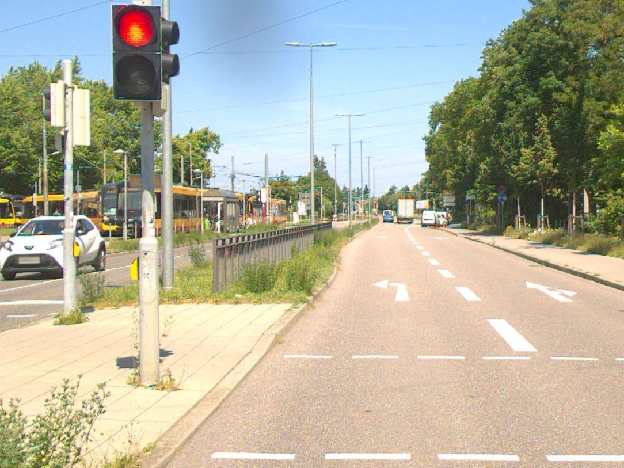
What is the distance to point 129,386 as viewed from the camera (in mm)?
7904

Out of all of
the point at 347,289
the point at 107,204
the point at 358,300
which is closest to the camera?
the point at 358,300

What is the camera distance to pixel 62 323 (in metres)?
12.8

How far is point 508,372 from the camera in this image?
346 inches

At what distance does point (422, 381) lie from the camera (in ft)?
27.3

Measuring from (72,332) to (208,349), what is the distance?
254 centimetres

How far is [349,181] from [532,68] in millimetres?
17272

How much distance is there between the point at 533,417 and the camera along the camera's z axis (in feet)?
22.4

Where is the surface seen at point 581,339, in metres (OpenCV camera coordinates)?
(3.24, 1.22, 10.99)

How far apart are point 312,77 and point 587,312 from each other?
96.0 ft

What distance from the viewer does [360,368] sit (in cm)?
904

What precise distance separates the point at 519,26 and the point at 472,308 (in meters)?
49.6

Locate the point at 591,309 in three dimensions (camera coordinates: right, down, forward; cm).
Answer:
(442, 115, 1439)

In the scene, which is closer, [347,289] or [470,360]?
[470,360]

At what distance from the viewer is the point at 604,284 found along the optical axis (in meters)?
19.8

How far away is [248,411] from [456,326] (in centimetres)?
568

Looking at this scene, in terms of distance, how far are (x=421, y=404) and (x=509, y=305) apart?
821 cm

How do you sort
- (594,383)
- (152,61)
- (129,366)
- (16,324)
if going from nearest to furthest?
(152,61) → (594,383) → (129,366) → (16,324)

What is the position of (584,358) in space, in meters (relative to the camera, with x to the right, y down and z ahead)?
(2.85, 1.25, 9.55)

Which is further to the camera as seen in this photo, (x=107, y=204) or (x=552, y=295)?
(x=107, y=204)

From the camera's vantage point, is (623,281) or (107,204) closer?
(623,281)

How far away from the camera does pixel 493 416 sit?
6.95 metres

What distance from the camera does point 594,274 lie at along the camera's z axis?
70.2ft
